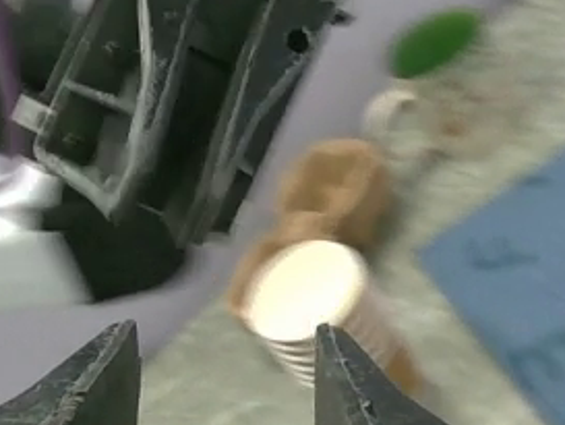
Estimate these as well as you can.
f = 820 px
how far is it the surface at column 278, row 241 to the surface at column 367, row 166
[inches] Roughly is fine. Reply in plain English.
My estimate is 4 in.

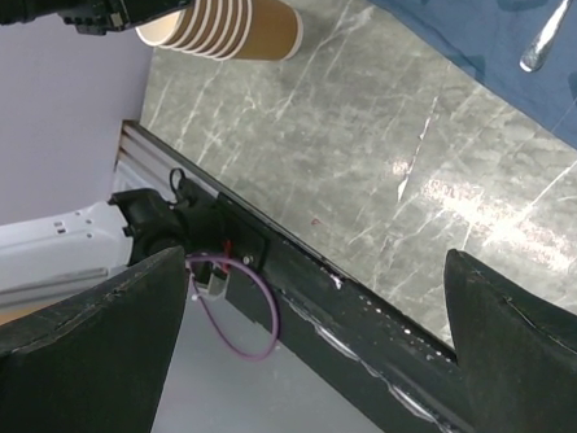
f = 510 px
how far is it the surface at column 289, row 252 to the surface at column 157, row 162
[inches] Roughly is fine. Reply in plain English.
My estimate is 12 in.

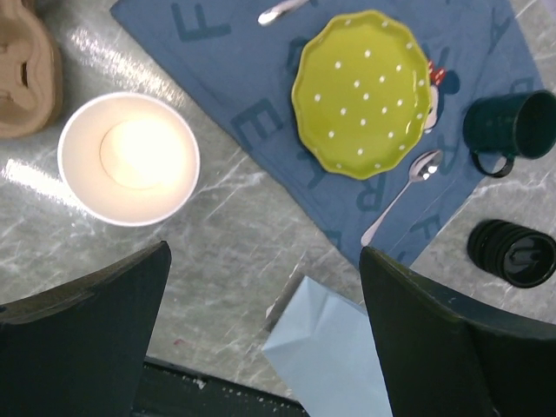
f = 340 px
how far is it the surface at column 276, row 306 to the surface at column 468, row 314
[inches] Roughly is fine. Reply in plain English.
My estimate is 16 in.

